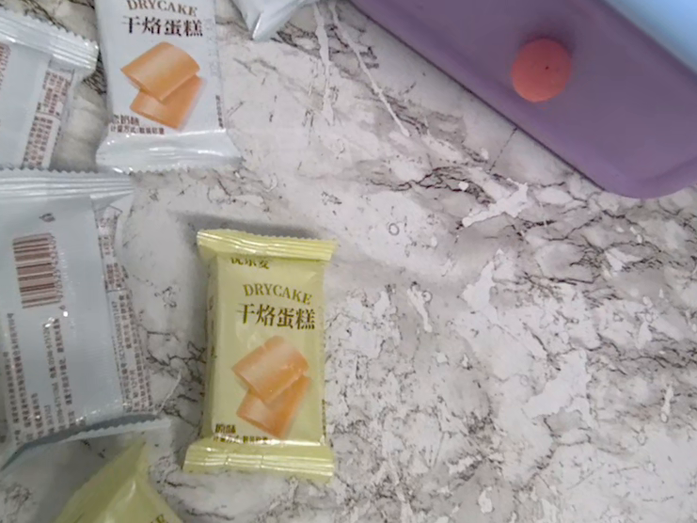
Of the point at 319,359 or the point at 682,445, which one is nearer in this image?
the point at 319,359

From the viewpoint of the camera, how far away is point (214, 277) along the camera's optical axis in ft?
0.72

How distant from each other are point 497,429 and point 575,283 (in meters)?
0.09

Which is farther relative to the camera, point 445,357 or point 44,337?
point 445,357

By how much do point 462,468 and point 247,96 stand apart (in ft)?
0.55

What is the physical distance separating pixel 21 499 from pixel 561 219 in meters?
0.27

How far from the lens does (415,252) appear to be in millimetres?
282

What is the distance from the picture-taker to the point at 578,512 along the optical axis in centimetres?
28.5

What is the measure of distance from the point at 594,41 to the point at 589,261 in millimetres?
101

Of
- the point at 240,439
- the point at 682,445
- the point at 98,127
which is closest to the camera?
the point at 240,439

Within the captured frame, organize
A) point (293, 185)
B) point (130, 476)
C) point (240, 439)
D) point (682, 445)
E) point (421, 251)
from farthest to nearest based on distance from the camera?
point (682, 445)
point (421, 251)
point (293, 185)
point (240, 439)
point (130, 476)

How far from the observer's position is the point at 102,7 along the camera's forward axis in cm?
22.5

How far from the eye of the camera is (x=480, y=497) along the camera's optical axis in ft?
0.86

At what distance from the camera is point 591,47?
11.14 inches

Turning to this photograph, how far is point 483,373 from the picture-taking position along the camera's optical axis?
28.1 centimetres

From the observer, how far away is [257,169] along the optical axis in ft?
0.83

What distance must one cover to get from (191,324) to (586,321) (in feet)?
0.64

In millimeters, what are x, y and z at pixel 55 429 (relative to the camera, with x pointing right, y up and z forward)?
(-89, -48, 177)

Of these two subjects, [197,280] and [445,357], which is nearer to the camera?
[197,280]

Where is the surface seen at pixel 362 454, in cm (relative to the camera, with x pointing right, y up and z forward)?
(0.4, -7.0, 24.2)

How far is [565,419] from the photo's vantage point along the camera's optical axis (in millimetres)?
297

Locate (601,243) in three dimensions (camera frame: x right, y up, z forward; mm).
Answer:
(123, 7, 341)

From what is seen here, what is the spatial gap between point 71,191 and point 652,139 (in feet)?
0.83
